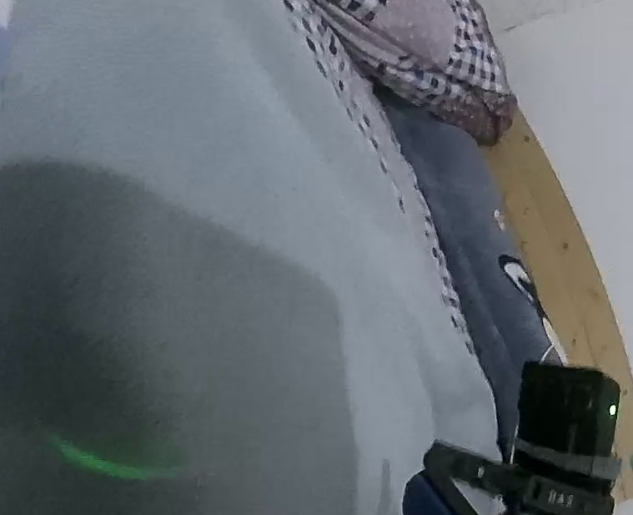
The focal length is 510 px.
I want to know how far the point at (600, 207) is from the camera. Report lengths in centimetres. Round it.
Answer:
134cm
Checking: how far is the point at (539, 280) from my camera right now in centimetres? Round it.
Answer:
133cm
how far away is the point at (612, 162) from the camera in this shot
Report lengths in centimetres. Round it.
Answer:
136cm
